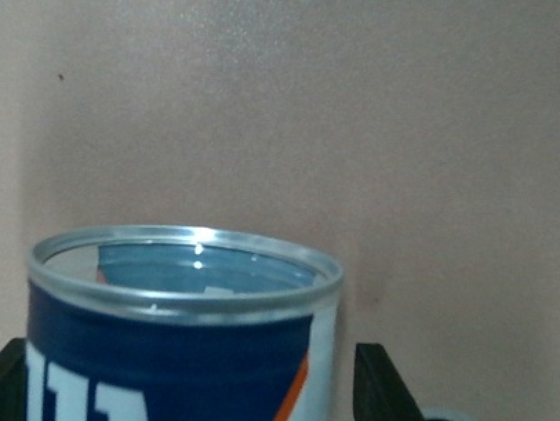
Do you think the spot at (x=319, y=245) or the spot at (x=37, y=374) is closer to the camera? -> The spot at (x=37, y=374)
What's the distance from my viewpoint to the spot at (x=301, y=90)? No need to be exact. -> 166 mm
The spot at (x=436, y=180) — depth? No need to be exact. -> 170 mm
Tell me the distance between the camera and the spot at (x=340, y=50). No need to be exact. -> 164 mm
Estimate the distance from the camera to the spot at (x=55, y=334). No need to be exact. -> 105 mm
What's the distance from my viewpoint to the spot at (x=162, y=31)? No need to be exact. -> 163 mm
